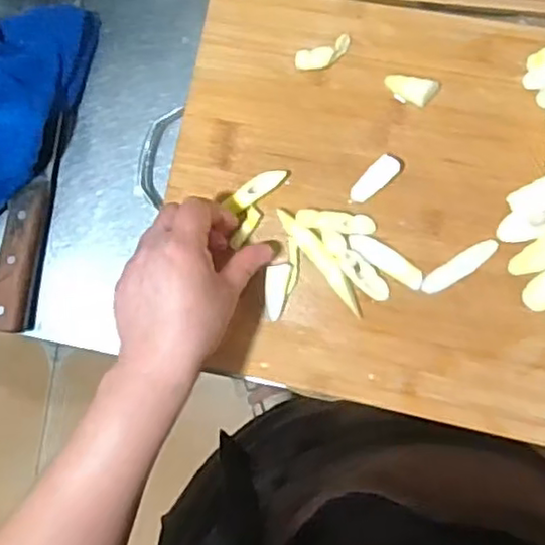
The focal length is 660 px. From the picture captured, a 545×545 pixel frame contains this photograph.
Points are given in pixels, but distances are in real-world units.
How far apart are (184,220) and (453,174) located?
19.8cm

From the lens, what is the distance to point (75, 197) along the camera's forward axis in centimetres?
54.0

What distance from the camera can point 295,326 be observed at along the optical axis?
19.27 inches

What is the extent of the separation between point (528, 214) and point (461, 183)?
15.9 cm

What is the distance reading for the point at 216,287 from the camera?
16.51 inches

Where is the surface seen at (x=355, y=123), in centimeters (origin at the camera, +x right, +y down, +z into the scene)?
(6.2, -11.4, 49.1)

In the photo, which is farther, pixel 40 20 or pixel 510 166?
pixel 40 20

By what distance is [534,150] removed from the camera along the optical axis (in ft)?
1.504

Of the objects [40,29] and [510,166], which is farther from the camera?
[40,29]

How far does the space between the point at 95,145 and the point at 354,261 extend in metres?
0.237

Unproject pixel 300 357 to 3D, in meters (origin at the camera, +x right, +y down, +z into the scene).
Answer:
(0.021, 0.060, 0.490)

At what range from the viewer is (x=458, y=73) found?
0.483 metres

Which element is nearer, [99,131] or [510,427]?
[510,427]

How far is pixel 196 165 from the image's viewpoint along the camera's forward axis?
0.503m

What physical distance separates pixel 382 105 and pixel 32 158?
275 millimetres

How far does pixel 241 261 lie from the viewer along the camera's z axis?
18.15 inches

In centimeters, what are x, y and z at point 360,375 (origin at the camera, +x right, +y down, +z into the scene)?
(6.3, 7.2, 48.3)

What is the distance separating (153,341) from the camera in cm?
40.0

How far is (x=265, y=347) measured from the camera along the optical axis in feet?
1.625

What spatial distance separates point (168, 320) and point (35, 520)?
12.7 cm

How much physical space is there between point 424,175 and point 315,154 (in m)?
0.082
